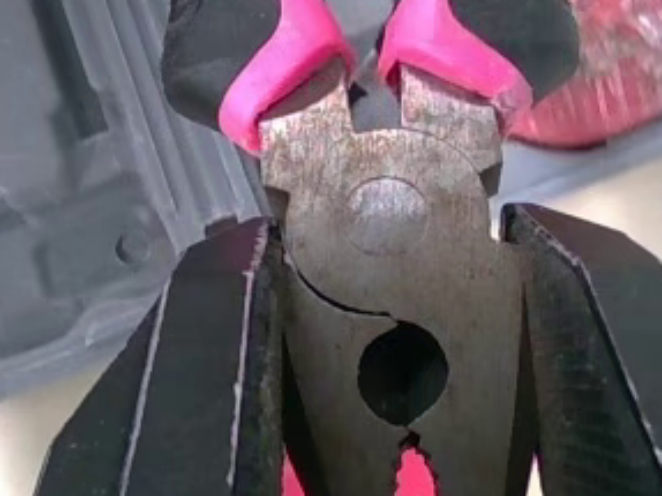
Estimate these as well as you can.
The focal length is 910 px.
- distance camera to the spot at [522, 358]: 8.5cm
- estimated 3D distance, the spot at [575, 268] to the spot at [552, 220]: 1.1cm
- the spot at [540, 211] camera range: 8.9cm
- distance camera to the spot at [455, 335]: 8.5cm
